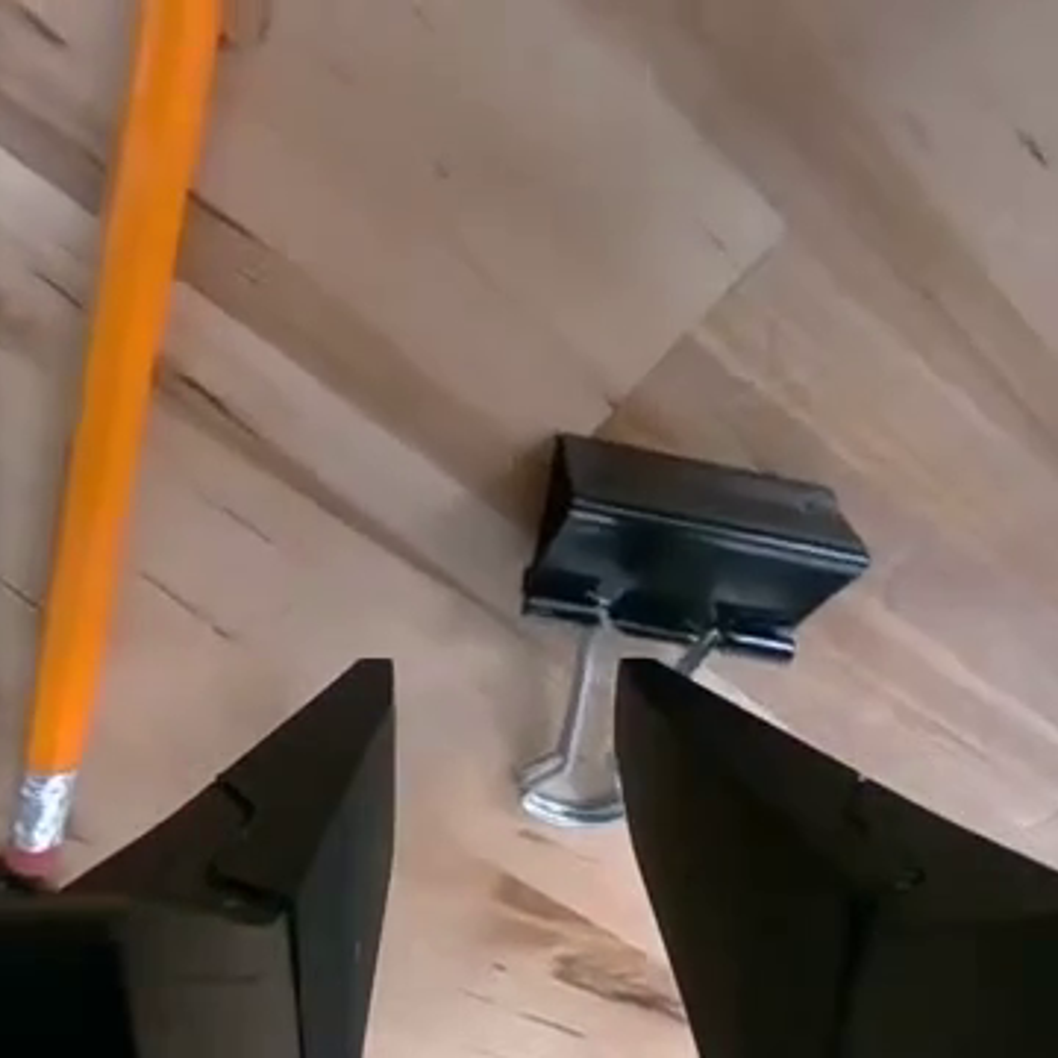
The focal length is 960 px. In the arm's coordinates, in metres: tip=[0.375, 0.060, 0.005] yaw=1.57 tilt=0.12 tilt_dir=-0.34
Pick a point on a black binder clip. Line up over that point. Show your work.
Black binder clip: pixel (695, 553)
Spot straight below the gripper: (518, 638)
Error right in the image ≈ 0.018 m
Error up in the image ≈ 0.017 m
Image right, in the arm's axes = (cos(yaw), sin(yaw)) = (cos(1.57), sin(1.57)) = (0.001, 1.000)
Image up, in the arm's axes = (-sin(yaw), cos(yaw)) = (-1.000, 0.001)
Move = error right × image right + error up × image up = 0.018 × (0.001, 1.000) + 0.017 × (-1.000, 0.001) = (-0.017, 0.018) m
New position = tip + move = (0.375, 0.060) + (-0.017, 0.018) = (0.358, 0.078) m
Distance to move = √((-0.017)² + 0.018²) = 0.025 m
Already lined up (within 0.02 m)? 0.025 ≥ 0.02, so no
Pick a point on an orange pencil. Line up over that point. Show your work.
Orange pencil: pixel (95, 515)
Spot straight below the gripper: (518, 638)
Error right in the image ≈ -0.048 m
Error up in the image ≈ 0.019 m
Image right, in the arm's axes = (cos(yaw), sin(yaw)) = (cos(1.57), sin(1.57)) = (0.001, 1.000)
Image up, in the arm's axes = (-sin(yaw), cos(yaw)) = (-1.000, 0.001)
Move = error right × image right + error up × image up = -0.048 × (0.001, 1.000) + 0.019 × (-1.000, 0.001) = (-0.019, -0.048) m
New position = tip + move = (0.375, 0.060) + (-0.019, -0.048) = (0.356, 0.012) m
Distance to move = √((-0.019)² + (-0.048)²) = 0.052 m
Already lined up (within 0.02 m)? 0.052 ≥ 0.02, so no
